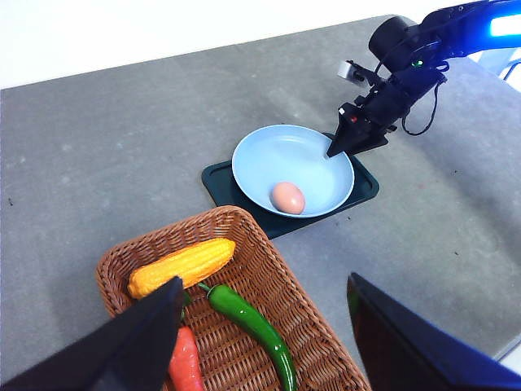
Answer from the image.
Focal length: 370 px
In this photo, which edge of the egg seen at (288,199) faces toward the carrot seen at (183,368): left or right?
Left
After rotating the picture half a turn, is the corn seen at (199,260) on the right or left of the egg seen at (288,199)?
Right
